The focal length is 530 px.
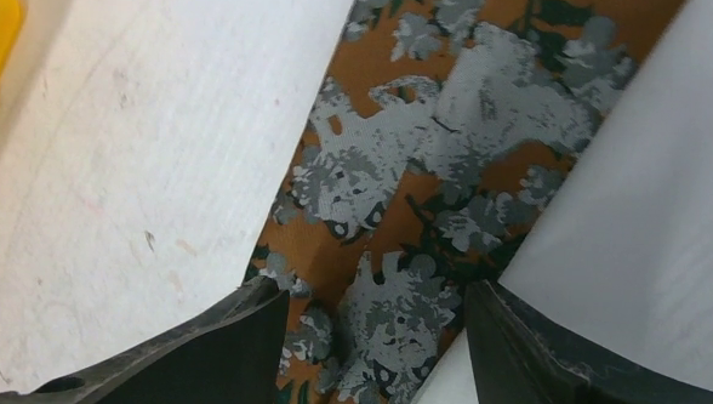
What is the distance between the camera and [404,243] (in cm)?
15.1

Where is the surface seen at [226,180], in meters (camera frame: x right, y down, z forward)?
(-0.043, -0.007, 0.179)

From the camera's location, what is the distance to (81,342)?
0.707ft

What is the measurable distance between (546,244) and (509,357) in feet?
0.182

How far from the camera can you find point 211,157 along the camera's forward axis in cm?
18.1

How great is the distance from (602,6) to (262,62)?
0.325 feet

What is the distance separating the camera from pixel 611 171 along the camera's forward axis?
131 mm

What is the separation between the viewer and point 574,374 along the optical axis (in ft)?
0.250

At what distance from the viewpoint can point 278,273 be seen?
0.546 feet

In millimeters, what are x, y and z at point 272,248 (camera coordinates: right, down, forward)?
(-26, 15, 167)

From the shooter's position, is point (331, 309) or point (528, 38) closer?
point (528, 38)

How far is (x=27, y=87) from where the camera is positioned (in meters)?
0.212

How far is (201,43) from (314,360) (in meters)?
0.109

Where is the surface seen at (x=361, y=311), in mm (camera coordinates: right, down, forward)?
(2, 33, 156)

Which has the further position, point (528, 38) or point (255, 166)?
point (255, 166)

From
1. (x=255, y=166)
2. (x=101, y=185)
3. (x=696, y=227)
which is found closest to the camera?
(x=696, y=227)

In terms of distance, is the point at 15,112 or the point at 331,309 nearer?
the point at 331,309

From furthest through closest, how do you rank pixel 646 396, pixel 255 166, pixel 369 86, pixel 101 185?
1. pixel 101 185
2. pixel 255 166
3. pixel 369 86
4. pixel 646 396

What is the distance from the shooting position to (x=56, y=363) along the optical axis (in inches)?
8.77

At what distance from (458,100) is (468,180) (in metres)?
0.022

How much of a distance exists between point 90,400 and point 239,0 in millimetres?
138

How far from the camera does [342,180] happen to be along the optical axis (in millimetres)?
156
